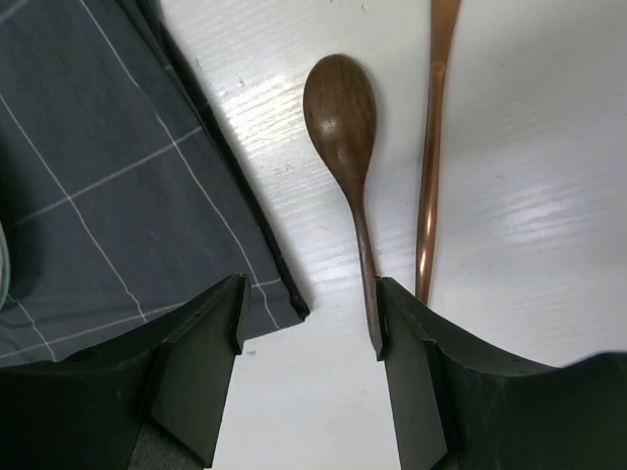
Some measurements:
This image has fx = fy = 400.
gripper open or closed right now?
The gripper is open, with a gap between its two fingers.
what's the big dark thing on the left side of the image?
It's a dark grey cloth with thin light grid lines.
the point at column 430, row 146 further than 3 inches from cam
yes
What is the distance between the camera and the dark wooden spoon at column 341, row 106? Reply in plain English.
About 6.8 inches from the camera.
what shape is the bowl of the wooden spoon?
It's an oval that tapers into the handle.
Looking at this photo, what's the depth of point column 383, row 445? Reply in plain English.
I'd say 10.7 inches.
Estimate how far the dark wooden spoon at column 341, row 106 lies from the point at column 430, row 146 in the physical scene. Reply in plain English.
That's roughly 1.7 inches.
